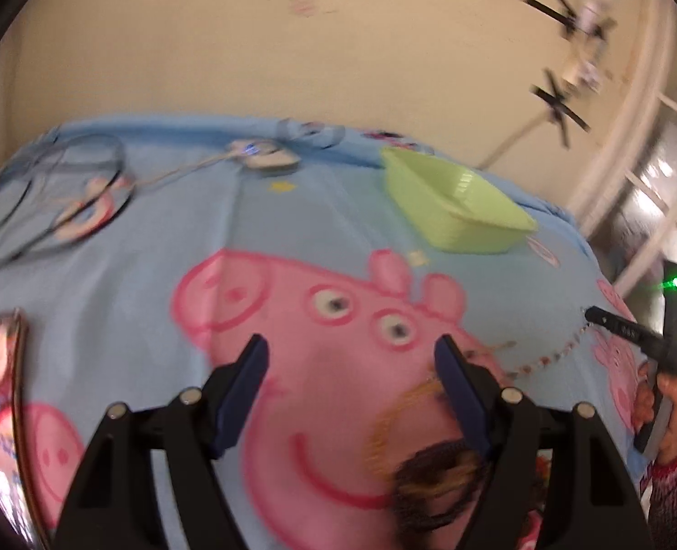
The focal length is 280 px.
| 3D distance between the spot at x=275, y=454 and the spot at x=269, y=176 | 26.6 centimeters |
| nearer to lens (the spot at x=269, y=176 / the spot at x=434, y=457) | The spot at x=434, y=457 |
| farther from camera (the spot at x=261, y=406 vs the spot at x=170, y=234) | The spot at x=170, y=234 |
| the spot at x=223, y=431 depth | 6.5 centimeters |
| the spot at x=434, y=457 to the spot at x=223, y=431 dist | 9.6 centimeters |
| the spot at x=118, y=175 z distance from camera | 22.4 centimeters |
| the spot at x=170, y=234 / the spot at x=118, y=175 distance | 14.3 centimeters |
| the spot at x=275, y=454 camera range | 10.9 centimeters |
